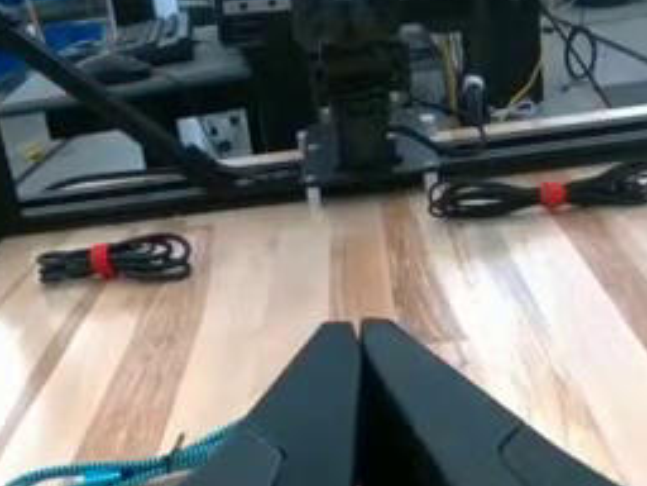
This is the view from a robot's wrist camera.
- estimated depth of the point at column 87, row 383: 0.50 meters
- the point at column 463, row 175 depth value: 0.77 meters
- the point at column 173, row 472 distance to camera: 0.40 meters
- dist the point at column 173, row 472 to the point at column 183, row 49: 0.98 meters
